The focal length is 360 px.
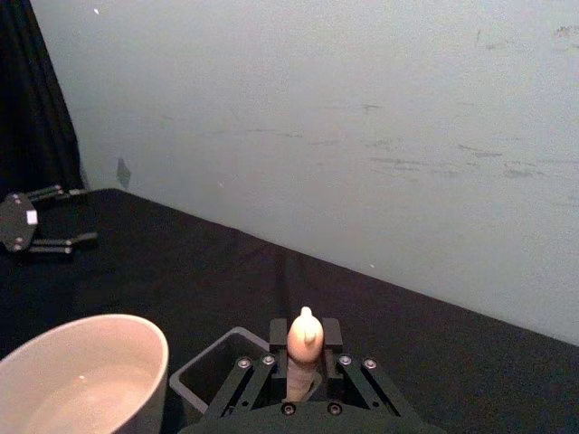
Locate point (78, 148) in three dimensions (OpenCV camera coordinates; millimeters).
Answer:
(-540, -177, 911)

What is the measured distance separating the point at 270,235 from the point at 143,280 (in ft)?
0.66

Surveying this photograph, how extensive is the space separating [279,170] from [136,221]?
0.32 meters

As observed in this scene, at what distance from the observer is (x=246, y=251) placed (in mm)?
545

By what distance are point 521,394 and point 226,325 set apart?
0.29 metres

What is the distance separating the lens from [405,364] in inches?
13.47

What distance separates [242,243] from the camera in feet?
1.86

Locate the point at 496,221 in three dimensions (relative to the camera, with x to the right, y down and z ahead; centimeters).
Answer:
(21.4, 0.5, 36.4)

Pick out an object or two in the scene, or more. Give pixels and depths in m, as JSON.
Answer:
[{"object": "stirring spoon", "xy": [303, 347], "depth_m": 0.144}]

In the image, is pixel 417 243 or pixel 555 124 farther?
pixel 417 243

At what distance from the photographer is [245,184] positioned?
57.3cm

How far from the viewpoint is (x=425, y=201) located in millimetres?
402

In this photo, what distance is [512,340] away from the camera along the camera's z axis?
0.36m

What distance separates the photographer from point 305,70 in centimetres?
43.6

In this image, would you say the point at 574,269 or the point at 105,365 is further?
the point at 574,269

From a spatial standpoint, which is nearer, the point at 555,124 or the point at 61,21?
the point at 555,124

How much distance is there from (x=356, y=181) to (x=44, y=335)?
14.03 inches

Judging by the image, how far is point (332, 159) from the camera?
18.01 inches
